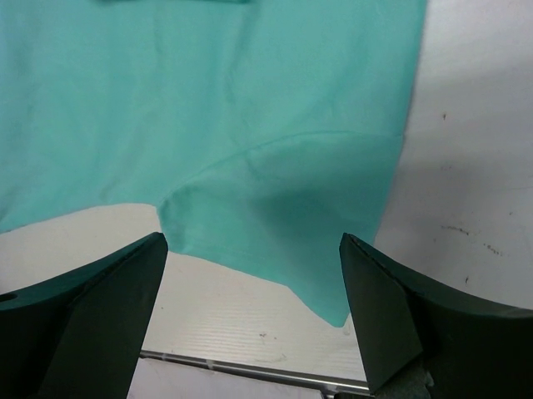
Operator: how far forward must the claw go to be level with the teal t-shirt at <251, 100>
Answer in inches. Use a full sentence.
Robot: Ignoring sideways offset, the teal t-shirt at <251, 100> is ahead of the fingertips along the gripper's axis by 3.6 inches.
